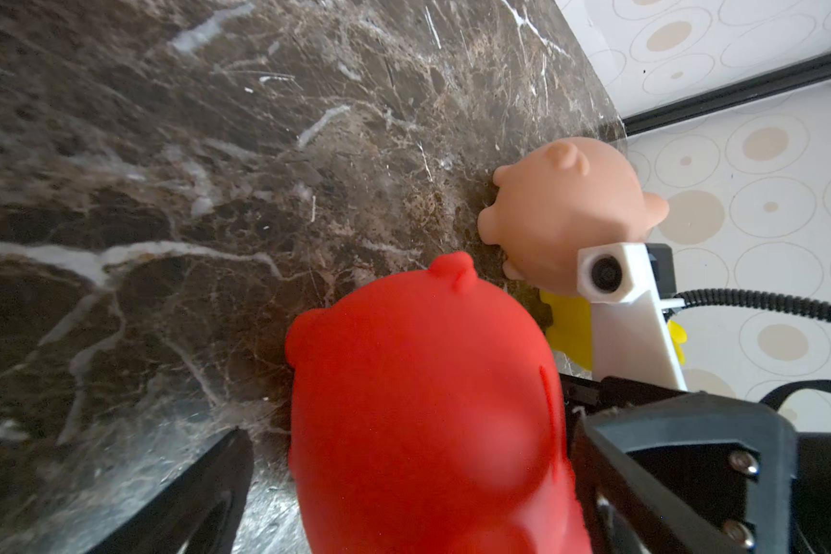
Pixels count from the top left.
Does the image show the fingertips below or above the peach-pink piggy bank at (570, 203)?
below
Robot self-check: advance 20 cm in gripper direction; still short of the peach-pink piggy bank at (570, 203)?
no
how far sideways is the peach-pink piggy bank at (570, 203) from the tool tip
11 cm to the right
